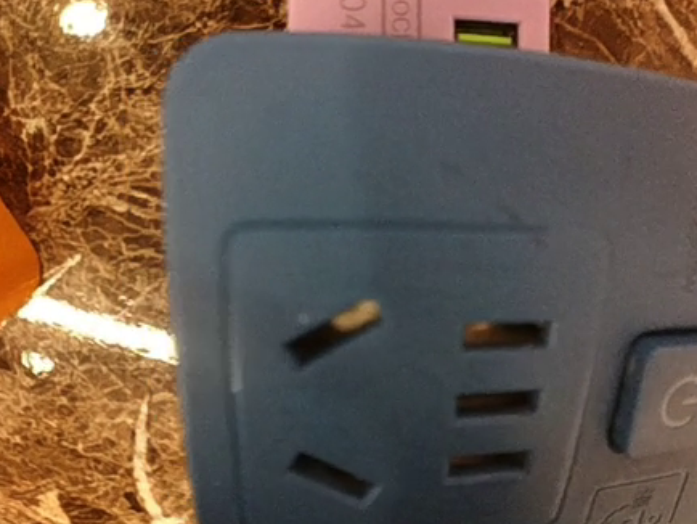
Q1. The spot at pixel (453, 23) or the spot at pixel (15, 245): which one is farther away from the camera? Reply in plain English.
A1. My answer is the spot at pixel (15, 245).

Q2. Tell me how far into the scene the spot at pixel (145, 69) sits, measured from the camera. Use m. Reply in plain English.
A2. The camera is 0.122 m from the spot at pixel (145, 69).

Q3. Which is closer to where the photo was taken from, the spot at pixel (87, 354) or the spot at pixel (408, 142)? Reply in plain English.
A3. The spot at pixel (408, 142) sits closer.

